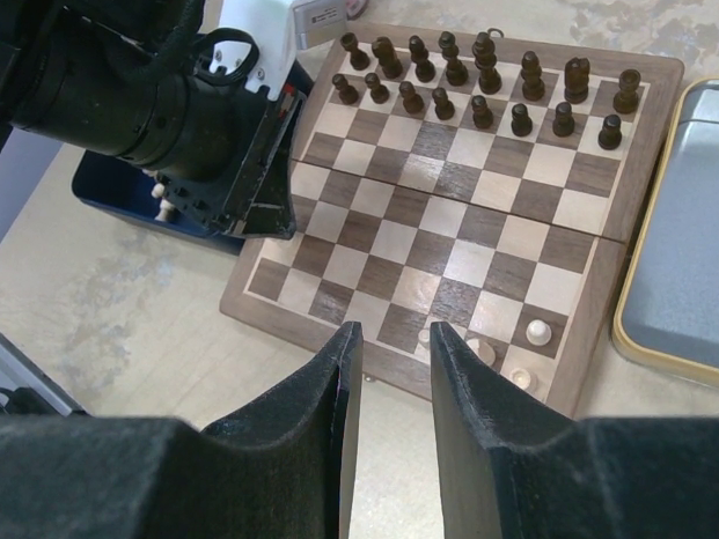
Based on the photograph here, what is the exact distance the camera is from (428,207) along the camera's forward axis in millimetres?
381

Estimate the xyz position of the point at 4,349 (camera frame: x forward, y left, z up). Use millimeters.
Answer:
(544, 366, -83)

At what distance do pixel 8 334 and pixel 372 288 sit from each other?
41.9cm

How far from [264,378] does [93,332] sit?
202mm

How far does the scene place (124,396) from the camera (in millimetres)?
475

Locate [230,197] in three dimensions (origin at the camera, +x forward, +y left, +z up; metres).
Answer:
(0.301, 0.074, 0.042)

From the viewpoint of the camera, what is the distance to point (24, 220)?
594mm

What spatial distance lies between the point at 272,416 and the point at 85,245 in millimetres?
544

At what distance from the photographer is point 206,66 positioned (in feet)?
1.038

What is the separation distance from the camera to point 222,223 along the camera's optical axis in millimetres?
308

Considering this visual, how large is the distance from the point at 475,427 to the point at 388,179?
342 mm

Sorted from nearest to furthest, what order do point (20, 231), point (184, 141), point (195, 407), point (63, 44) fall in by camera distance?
point (63, 44) < point (184, 141) < point (195, 407) < point (20, 231)

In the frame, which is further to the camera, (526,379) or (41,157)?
(41,157)

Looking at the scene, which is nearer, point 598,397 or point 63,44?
point 63,44

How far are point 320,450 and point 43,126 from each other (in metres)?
0.224

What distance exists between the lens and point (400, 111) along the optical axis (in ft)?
1.358

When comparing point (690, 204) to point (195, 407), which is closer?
point (690, 204)

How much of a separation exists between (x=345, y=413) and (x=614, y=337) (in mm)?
264

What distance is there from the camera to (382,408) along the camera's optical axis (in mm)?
379

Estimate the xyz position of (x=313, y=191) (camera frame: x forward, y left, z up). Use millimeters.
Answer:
(425, 37, 65)

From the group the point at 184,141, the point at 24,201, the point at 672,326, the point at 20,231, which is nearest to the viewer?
the point at 184,141

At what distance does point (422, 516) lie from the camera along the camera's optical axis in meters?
0.347

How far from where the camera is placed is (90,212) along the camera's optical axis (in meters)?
0.557
